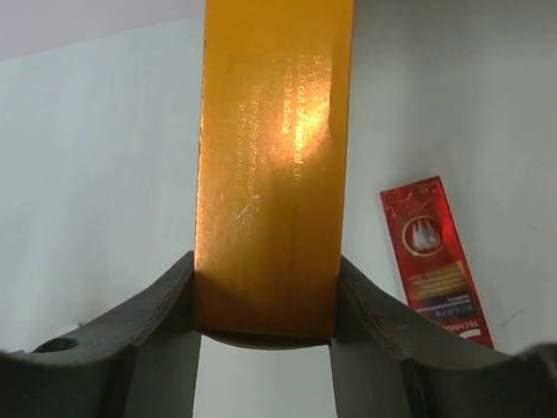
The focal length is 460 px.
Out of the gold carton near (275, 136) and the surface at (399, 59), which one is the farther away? The surface at (399, 59).
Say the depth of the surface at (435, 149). 44.7 centimetres.
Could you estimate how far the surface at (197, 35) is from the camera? 60.4 centimetres.
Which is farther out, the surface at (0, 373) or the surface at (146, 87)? The surface at (146, 87).
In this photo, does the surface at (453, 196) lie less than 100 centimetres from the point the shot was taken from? Yes.
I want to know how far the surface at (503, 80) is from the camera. 44.7 centimetres.
